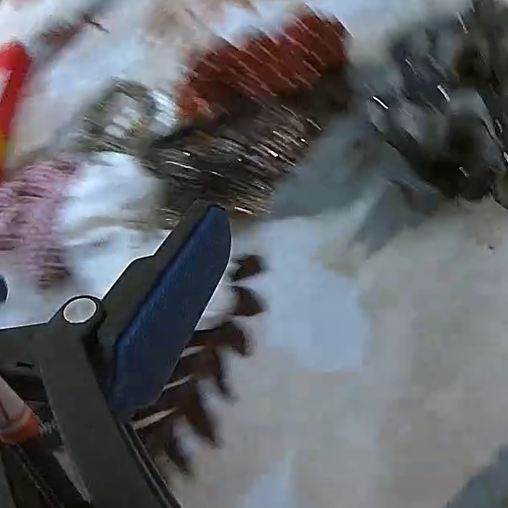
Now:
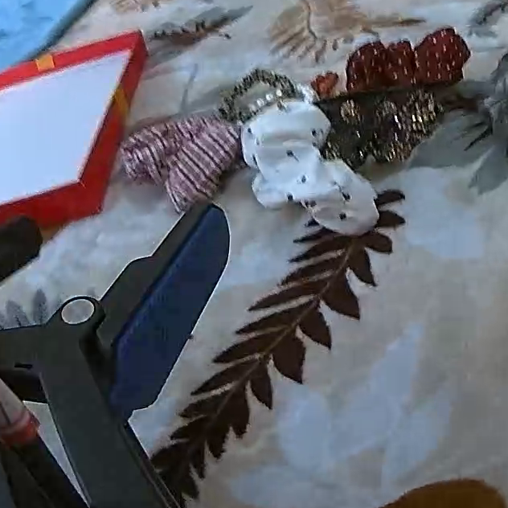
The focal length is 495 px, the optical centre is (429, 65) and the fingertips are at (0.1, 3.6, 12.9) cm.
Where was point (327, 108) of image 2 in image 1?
[155, 154]
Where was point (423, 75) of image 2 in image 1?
[281, 82]
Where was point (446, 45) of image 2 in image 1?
[316, 33]
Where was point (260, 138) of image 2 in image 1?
[69, 224]
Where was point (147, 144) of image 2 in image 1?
[5, 206]
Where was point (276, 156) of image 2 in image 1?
[84, 249]
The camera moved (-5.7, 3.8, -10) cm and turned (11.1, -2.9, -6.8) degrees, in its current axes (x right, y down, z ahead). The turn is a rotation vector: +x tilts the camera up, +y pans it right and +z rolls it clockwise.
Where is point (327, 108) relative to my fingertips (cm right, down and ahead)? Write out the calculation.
In image 1: (155, 154)
Lens distortion: too large to triangulate
Depth ~ 29.5 cm
Right of the camera = (x - centre x) * depth / focal length = (327 - 429) * 29.5 / 495 = -6.1 cm
Down from the camera = (y - centre y) * depth / focal length = (108 - 65) * 29.5 / 495 = 2.6 cm
Offset = (right, down, depth) - fingertips = (-6.1, 2.6, 29.5) - (0.1, 3.6, 12.9) = (-6.2, -1.0, 16.6) cm
Between the fingers? no
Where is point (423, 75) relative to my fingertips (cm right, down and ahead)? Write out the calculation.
In image 1: (281, 82)
Lens distortion: small
With the camera's turn undone = (281, 82) rotated by (-11.1, 2.9, 6.8) degrees = (298, 162)
Shift in x = 298 - 423 = -125 px
Pixels from centre = 298 - 429 = -131 px
Depth = (focal length * move right - pixels from centre * move ahead) / shift = (495 * (-5.7) - (-131) * (-10)) / (-125) = (-2821.5 - 1310) / (-125) = -4131.5 / (-125) = 33.1 cm
Right of the camera = (x - centre x) * depth / focal length = (423 - 429) * 33.1 / 495 = -0.4 cm
Down from the camera = (y - centre y) * depth / focal length = (75 - 65) * 33.1 / 495 = 0.7 cm
Offset = (right, down, depth) - fingertips = (-0.4, 0.7, 33.1) - (0.1, 3.6, 12.9) = (-0.5, -2.9, 20.2) cm
Between the fingers? no
